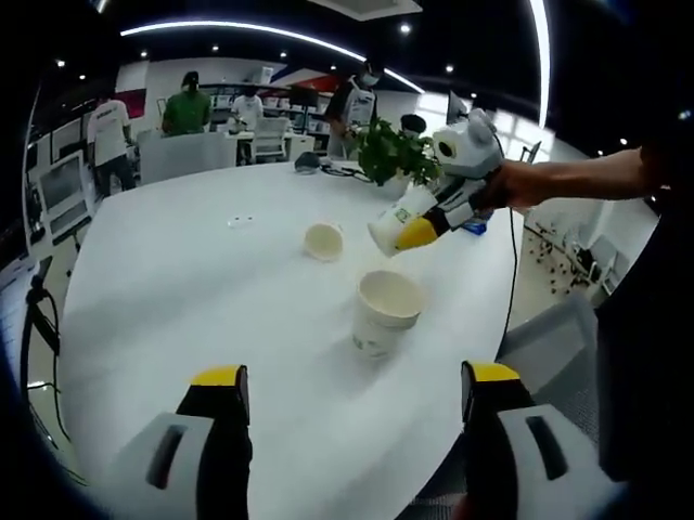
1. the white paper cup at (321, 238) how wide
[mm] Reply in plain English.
The real width of the white paper cup at (321, 238) is roughly 74 millimeters.
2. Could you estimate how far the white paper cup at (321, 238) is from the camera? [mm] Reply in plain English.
The estimated depth of the white paper cup at (321, 238) from the camera is 426 millimeters.
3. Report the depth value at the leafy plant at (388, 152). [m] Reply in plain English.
The leafy plant at (388, 152) sits 0.717 meters from the camera.
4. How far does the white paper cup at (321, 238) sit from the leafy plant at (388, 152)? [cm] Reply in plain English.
Measured in 3D, the distance from the leafy plant at (388, 152) to the white paper cup at (321, 238) is 47.4 centimeters.
